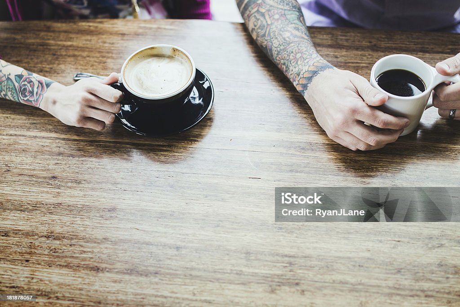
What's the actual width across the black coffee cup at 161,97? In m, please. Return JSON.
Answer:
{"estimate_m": 0.126}
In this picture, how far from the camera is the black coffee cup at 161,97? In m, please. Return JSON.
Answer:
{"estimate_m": 0.660}
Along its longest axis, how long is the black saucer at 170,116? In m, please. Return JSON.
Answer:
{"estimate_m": 0.139}
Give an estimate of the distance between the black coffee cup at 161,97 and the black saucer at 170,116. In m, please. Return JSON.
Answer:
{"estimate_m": 0.052}
